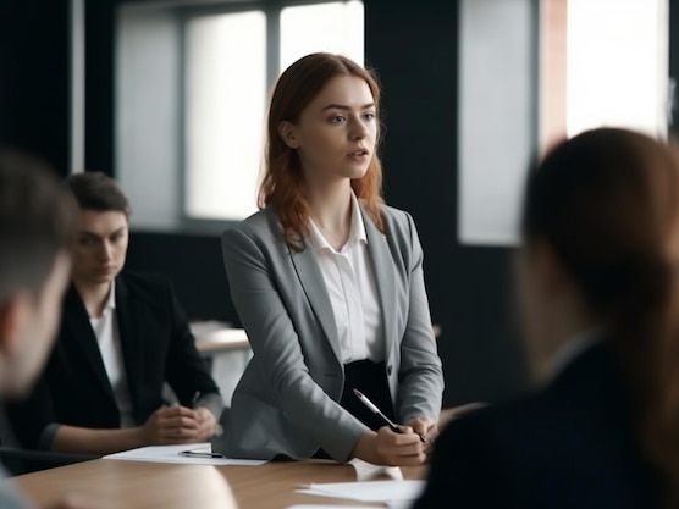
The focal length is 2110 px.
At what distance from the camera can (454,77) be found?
31.1 ft

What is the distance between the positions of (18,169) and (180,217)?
398 inches

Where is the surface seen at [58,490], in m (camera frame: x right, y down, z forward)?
(-0.50, 0.41, 3.72)

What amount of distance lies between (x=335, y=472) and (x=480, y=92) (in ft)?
18.9

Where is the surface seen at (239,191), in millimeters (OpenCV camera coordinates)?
(-550, -351, 11686)

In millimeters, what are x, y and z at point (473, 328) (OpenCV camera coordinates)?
(603, 336, 9525)

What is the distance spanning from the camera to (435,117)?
9.63m

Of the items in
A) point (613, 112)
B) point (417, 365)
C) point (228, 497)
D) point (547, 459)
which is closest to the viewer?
point (547, 459)

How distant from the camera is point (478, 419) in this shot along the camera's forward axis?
78.2 inches

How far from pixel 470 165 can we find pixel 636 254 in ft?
25.0

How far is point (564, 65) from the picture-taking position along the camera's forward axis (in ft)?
31.1

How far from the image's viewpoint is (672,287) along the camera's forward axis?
6.46 ft

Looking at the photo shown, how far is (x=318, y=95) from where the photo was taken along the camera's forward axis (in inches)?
176

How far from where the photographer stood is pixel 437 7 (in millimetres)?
9547

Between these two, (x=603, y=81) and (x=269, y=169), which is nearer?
(x=269, y=169)

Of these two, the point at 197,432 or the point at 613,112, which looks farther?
the point at 613,112

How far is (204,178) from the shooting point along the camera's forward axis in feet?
39.1

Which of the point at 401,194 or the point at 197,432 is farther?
the point at 401,194

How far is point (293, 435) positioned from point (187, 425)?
742 millimetres

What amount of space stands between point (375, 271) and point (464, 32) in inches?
203

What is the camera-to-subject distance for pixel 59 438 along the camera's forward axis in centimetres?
511

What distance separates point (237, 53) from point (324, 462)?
298 inches

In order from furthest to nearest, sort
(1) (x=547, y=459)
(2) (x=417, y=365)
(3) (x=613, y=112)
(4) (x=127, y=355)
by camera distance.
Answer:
(3) (x=613, y=112) > (4) (x=127, y=355) > (2) (x=417, y=365) > (1) (x=547, y=459)
